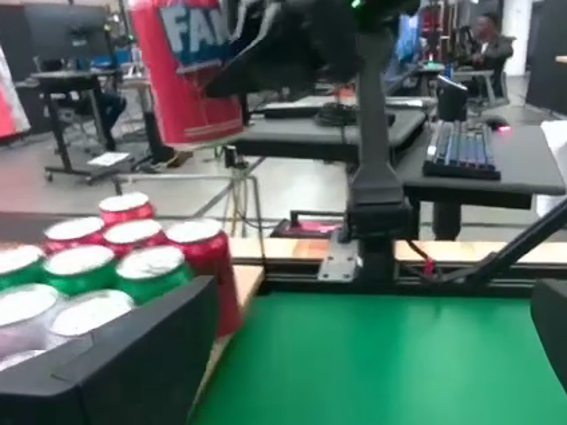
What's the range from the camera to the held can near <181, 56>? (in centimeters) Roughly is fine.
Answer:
about 31 cm
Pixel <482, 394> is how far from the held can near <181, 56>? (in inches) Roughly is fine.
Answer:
about 16 in
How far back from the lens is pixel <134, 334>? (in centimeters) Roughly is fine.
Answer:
about 8 cm
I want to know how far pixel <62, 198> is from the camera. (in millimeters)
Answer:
about 3644 mm
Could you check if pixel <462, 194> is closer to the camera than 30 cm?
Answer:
no
